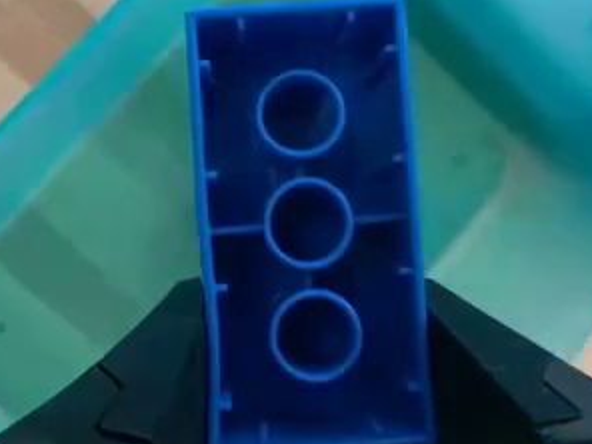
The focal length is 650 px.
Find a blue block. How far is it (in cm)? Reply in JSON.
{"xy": [297, 65], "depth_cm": 10.0}
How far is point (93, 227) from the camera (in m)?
0.190
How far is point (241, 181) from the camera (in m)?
0.097
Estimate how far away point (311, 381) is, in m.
0.093
